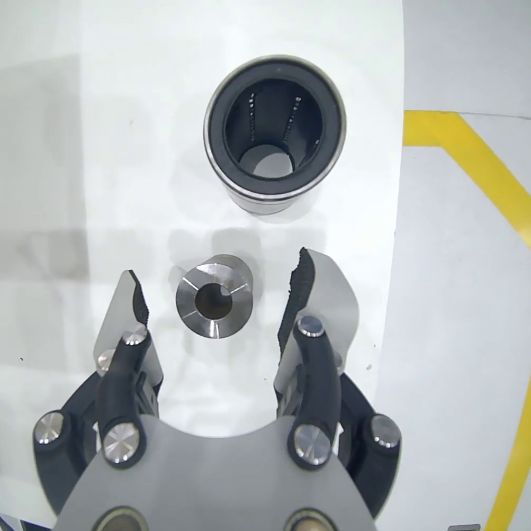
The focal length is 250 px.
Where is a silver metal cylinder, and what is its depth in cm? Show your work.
Position in the image: (214, 296)
Opposite edges: (176, 296), (252, 296)
Size in pixels = 252 - 176 = 76 px
Actual size ≈ 3.6 cm
Depth = focal length · actual size / size in pixels = 250 · 3.6 / 76 = 11.8 cm
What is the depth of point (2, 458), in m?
0.21
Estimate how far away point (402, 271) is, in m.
0.69
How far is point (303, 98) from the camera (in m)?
0.09
